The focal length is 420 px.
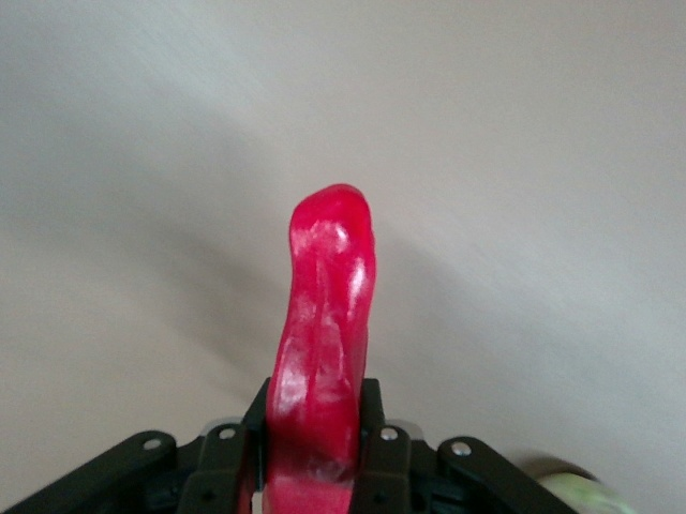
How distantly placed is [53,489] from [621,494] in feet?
1.168

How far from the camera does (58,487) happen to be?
0.093m

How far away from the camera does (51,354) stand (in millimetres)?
264

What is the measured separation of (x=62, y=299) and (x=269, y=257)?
5.22 inches

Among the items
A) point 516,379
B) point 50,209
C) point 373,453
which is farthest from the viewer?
point 516,379

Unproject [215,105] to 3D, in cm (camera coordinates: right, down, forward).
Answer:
(-7.6, -9.1, 24.0)

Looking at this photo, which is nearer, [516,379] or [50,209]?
[50,209]

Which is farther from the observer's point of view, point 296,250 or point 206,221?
point 206,221

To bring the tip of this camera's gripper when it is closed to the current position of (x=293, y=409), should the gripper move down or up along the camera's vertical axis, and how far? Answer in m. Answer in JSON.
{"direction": "up", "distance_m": 0.019}

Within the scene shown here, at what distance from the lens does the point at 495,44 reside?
24.0 centimetres

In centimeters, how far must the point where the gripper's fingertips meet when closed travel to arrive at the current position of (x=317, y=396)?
5.0

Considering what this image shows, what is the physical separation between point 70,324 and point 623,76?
37.2cm

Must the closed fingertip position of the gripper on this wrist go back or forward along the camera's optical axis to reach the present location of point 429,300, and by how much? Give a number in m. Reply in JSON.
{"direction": "forward", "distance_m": 0.103}

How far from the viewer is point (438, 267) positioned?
0.263 meters

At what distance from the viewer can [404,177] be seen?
25.2 centimetres

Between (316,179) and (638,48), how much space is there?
0.672ft

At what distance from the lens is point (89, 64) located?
0.767 ft

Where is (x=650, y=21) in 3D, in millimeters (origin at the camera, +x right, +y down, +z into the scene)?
(177, -140, 241)

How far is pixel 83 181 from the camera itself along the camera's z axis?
245 millimetres

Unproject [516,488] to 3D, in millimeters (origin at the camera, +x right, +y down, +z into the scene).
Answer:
(39, 52, 94)

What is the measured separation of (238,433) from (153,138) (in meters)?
0.194

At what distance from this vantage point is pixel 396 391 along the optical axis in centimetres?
27.9

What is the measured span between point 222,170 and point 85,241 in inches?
3.76

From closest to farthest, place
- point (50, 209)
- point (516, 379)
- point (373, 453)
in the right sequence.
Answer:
point (373, 453) < point (50, 209) < point (516, 379)

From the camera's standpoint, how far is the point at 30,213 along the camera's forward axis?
0.813ft

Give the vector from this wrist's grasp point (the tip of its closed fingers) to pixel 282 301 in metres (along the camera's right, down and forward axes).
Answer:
(-0.030, -0.037, 0.100)

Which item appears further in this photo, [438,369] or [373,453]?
[438,369]
